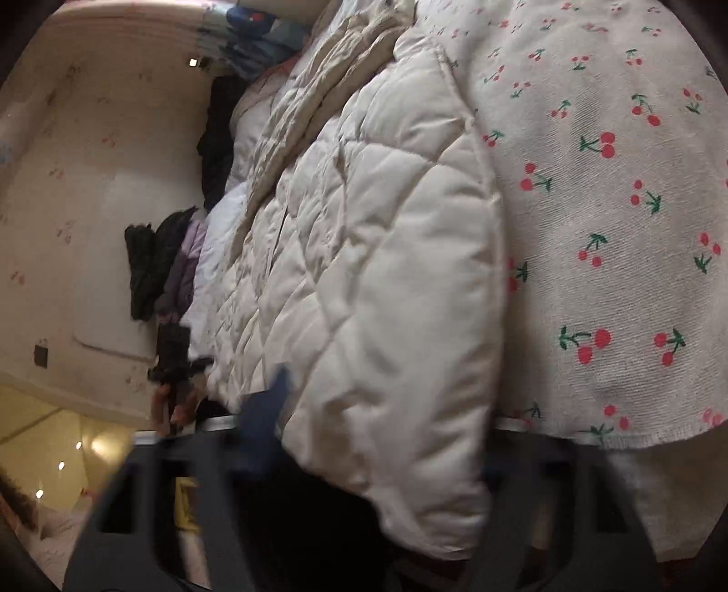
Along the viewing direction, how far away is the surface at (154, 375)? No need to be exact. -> About 37 cm from the camera.
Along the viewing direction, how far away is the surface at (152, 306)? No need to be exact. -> About 73 cm from the camera.
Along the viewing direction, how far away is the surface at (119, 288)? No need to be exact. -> About 84 cm from the camera.
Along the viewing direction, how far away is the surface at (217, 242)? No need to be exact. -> About 76 cm from the camera.
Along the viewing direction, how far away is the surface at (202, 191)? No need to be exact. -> About 103 cm from the camera.
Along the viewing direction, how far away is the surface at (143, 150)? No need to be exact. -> About 91 cm from the camera.
